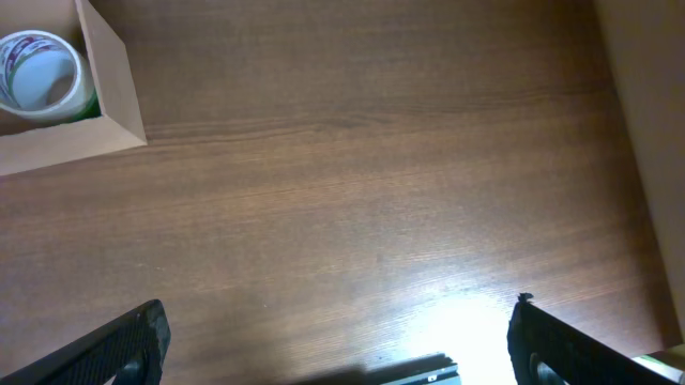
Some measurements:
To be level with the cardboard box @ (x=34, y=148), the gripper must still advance 26.1 cm.
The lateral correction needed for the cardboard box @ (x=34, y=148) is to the left.
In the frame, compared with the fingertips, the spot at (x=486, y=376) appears lower.
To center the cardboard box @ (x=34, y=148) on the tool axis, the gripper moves 31.0 cm to the left and 3.3 cm down.
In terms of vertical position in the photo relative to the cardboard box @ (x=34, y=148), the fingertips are further down.
